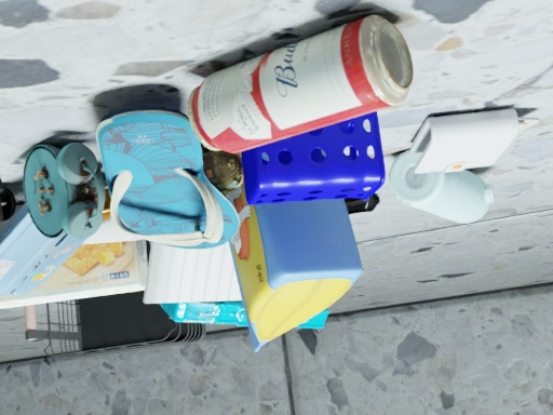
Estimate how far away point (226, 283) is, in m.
1.281
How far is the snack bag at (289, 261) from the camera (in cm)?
107.1
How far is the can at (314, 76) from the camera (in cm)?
74.6
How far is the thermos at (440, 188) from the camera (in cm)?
118.1
